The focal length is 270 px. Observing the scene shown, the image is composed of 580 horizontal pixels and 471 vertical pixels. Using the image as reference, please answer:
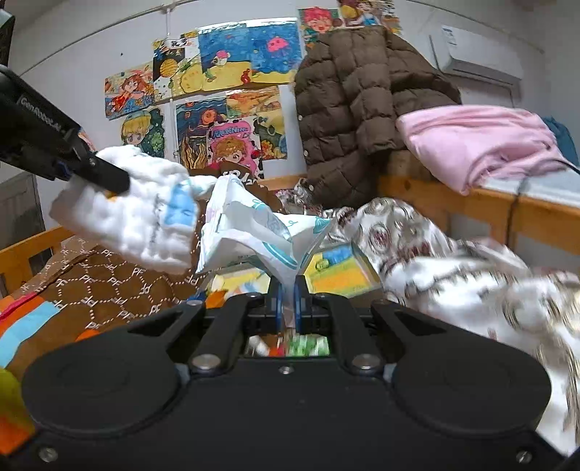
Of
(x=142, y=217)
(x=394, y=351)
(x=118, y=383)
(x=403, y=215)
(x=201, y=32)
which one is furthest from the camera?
(x=201, y=32)

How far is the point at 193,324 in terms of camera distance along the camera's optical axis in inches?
3.13

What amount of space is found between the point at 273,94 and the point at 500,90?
151.3 centimetres

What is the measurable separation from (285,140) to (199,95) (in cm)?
48.6

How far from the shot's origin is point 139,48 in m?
0.985

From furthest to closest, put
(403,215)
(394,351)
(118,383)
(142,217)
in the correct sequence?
(403,215)
(142,217)
(394,351)
(118,383)

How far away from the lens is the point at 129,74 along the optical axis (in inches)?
39.90

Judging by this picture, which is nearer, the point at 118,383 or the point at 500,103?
the point at 118,383

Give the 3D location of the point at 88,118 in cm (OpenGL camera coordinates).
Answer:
(-110.7, 63.4, -102.3)

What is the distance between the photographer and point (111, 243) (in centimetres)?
19.2

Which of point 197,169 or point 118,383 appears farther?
point 197,169

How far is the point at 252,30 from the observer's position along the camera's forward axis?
106.7 centimetres

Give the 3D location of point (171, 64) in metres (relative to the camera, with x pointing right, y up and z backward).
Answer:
(-0.624, 0.866, -1.045)

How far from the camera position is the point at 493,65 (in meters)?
1.167

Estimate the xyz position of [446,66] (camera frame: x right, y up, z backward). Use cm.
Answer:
(85.9, 97.0, -112.8)

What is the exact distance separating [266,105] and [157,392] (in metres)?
1.323

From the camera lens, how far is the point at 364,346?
6.5 cm

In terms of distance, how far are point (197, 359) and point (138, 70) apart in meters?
1.527

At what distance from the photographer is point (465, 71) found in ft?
3.764

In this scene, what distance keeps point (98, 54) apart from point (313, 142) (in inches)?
53.96

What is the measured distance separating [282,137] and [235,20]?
2.350 ft

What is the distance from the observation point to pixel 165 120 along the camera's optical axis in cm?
111.9

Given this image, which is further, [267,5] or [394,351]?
[267,5]
